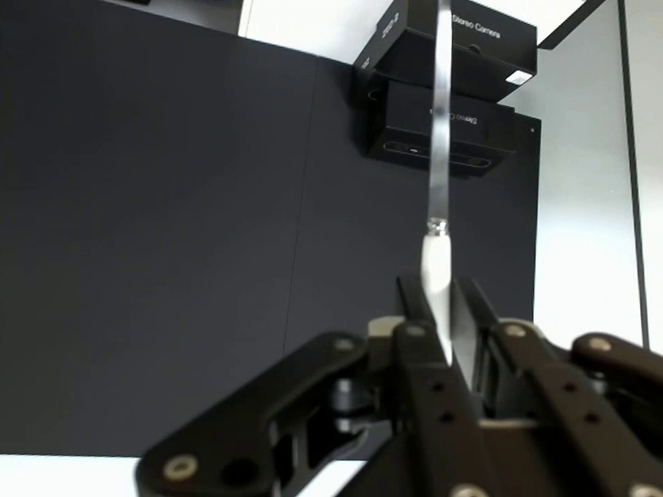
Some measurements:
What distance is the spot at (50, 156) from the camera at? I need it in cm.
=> Maybe 68.5 cm.
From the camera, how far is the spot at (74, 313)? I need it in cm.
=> I'd say 66.4 cm.
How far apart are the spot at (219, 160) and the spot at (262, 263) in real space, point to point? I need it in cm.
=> Just about 16.2 cm.
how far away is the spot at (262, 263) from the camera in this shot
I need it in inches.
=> The depth is 29.0 in.
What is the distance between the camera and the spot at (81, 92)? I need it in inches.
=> The camera is 27.9 in from the spot at (81, 92).
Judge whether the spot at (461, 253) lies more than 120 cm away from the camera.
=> nope
